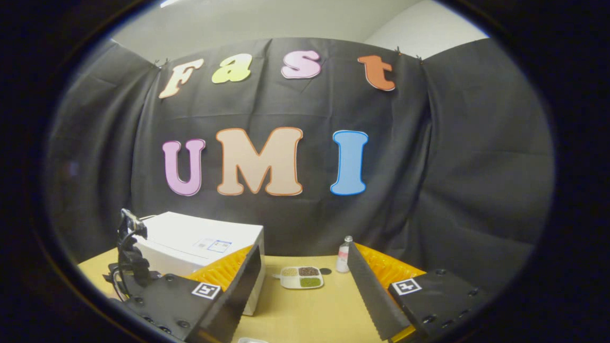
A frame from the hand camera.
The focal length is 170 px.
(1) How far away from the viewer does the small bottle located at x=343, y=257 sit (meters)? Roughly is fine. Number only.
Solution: 0.55
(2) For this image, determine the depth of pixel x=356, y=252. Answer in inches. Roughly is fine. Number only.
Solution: 5
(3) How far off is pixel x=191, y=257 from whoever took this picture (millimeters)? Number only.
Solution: 268
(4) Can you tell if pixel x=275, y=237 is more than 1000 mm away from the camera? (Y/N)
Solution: N
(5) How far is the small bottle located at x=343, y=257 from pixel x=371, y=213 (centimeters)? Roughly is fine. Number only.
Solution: 27
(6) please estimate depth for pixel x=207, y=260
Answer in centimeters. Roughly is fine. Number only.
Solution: 27
